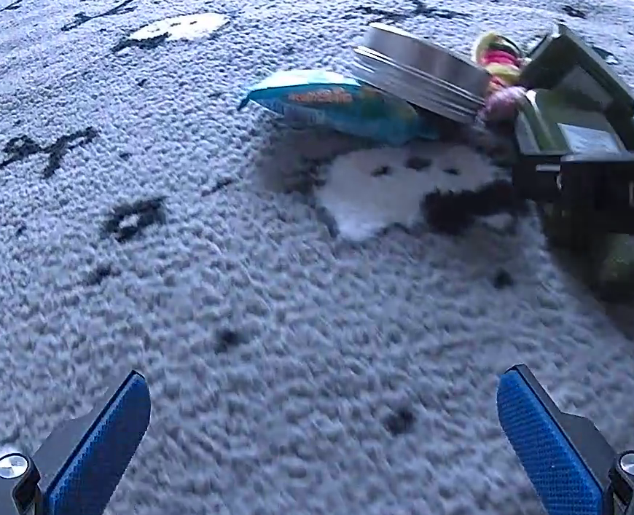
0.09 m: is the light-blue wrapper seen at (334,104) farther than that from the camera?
Yes
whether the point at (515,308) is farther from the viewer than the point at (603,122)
No
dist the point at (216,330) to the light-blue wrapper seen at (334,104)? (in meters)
I'd say 0.115 m.
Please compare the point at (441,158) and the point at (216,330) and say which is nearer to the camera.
That would be the point at (216,330).
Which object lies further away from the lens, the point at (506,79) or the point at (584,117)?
The point at (506,79) is deeper.
